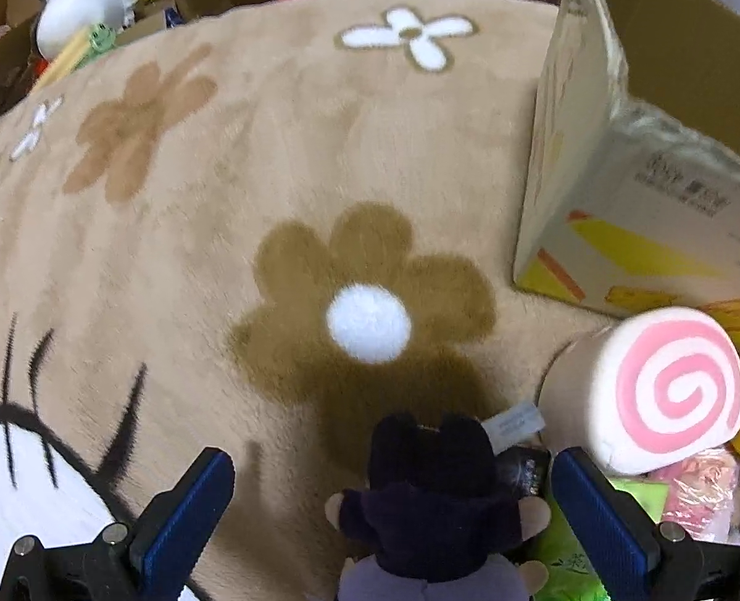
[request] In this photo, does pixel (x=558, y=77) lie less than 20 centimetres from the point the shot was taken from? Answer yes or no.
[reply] yes
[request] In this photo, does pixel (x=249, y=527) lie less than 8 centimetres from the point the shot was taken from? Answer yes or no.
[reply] no
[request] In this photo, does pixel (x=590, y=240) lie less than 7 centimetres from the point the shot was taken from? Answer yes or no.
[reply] no
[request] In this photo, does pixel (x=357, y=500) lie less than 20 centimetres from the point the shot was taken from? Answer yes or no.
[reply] yes
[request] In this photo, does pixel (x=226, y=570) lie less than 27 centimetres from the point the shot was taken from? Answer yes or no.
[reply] yes
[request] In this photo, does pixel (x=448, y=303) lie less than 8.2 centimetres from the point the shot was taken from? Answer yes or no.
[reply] no
